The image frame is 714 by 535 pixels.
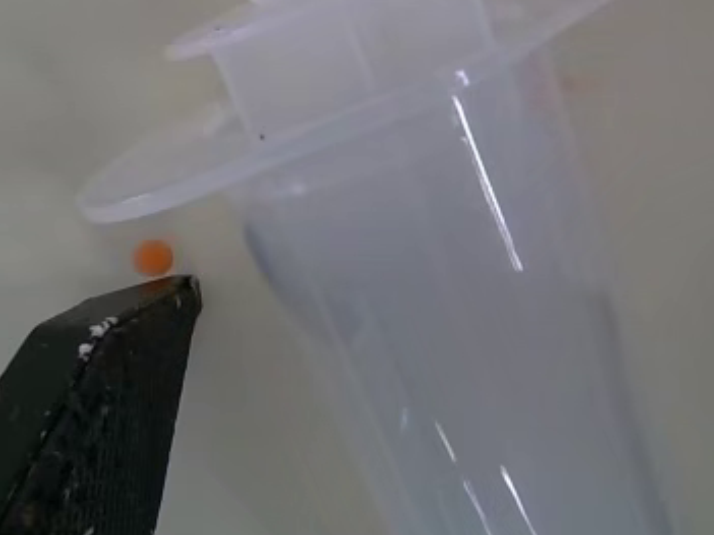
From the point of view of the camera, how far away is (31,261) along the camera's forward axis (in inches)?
3.95

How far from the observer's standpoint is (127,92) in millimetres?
96

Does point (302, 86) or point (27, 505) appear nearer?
point (27, 505)

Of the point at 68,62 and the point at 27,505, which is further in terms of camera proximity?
the point at 68,62

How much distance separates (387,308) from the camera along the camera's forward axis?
0.09 meters

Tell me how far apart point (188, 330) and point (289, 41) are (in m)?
0.04

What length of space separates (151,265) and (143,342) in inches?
0.74

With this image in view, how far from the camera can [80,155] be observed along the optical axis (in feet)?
0.32

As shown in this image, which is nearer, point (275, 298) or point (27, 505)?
point (27, 505)

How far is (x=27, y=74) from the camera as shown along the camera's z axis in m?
0.10

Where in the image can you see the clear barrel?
(452, 383)

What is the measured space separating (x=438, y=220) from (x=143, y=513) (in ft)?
0.14

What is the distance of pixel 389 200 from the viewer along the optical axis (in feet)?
0.29

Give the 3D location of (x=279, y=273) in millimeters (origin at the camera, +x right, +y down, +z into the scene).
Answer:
(-9, 1, 99)

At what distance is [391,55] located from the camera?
0.264ft

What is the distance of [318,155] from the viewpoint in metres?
0.09

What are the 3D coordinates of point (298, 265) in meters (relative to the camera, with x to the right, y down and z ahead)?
(-0.007, 0.000, 0.096)
